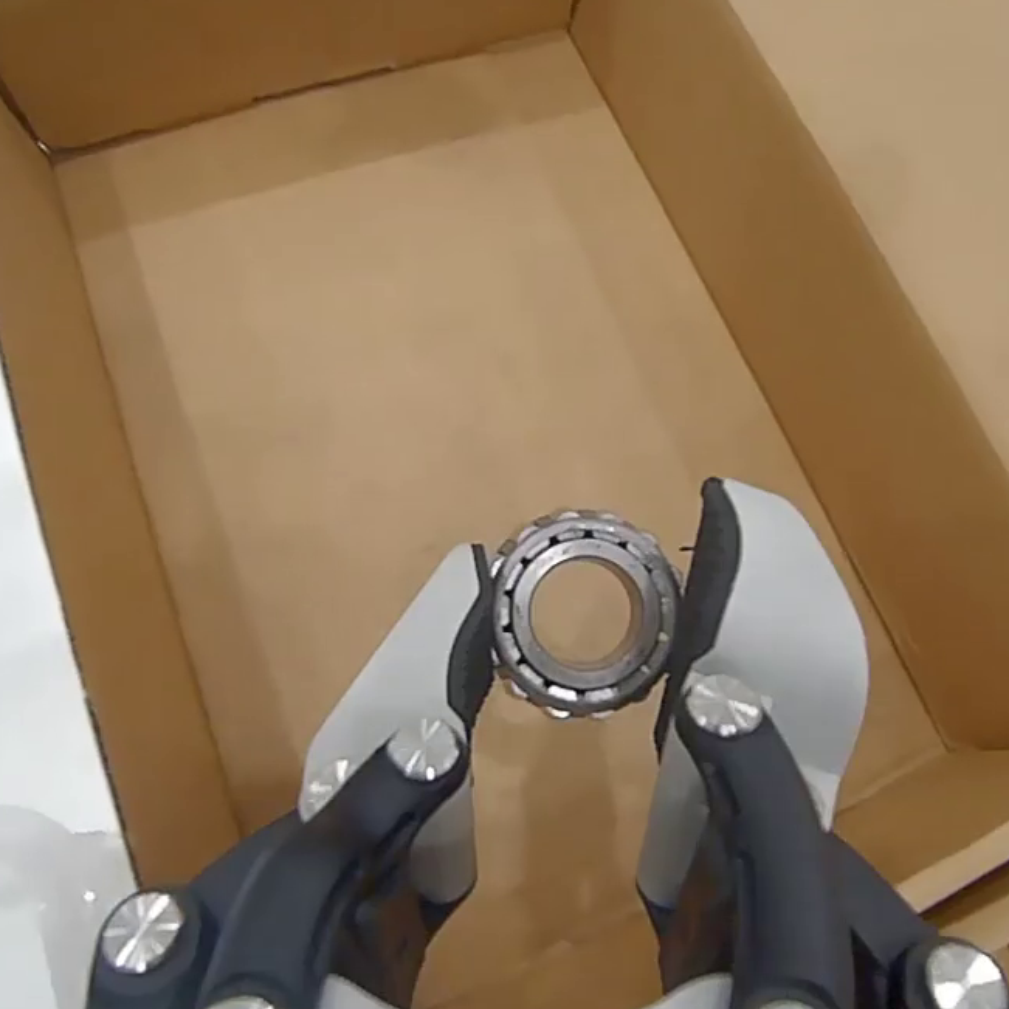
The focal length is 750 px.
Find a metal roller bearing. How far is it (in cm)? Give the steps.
Pixel: (631, 557)
Opposite edges: (582, 714), (590, 511)
Size in the image = sqrt((590 - 582)^2 + (714 - 511)^2) = 203 px
Actual size ≈ 3.4 cm
Depth = focal length * actual size / size in the image = 750 * 3.4 / 203 = 12.6 cm
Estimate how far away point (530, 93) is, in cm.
27.9
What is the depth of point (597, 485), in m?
0.239
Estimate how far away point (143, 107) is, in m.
0.250
